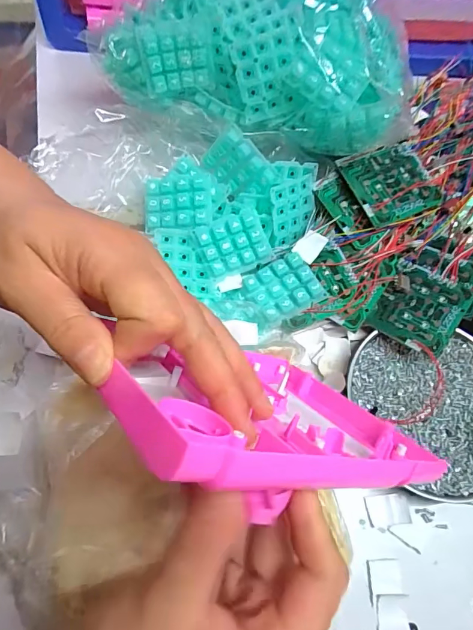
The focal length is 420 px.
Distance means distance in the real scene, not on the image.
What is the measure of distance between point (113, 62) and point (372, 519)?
41.1cm

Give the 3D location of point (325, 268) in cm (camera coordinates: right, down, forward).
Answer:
(7.6, -4.0, 35.4)

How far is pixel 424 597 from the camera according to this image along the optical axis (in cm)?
28.1

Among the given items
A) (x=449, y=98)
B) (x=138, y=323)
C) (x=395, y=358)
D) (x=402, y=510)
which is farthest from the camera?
(x=449, y=98)

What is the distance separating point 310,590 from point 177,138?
0.357 m

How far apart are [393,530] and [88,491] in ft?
0.694

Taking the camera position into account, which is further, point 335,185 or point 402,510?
point 335,185

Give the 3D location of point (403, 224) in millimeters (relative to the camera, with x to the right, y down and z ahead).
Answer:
(147, -80, 367)

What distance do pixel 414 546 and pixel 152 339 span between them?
25.8 cm

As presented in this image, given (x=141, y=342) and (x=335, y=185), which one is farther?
(x=335, y=185)

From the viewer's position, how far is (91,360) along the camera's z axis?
0.522 feet

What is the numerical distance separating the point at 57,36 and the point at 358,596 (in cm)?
58.5

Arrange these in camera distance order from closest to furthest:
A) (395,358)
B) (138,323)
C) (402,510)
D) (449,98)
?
(138,323)
(402,510)
(395,358)
(449,98)

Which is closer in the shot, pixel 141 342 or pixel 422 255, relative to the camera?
pixel 141 342

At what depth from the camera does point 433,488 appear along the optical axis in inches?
11.49

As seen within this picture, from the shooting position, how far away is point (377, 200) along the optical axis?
1.181 ft

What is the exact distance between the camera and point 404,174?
369 millimetres

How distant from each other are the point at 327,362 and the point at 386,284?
0.082 metres

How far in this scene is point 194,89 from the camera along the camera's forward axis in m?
0.354

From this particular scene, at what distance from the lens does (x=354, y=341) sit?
0.348 meters

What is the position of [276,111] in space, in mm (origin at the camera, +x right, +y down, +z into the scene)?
(34, -172, 352)

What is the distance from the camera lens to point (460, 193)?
373 mm

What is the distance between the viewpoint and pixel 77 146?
390 mm
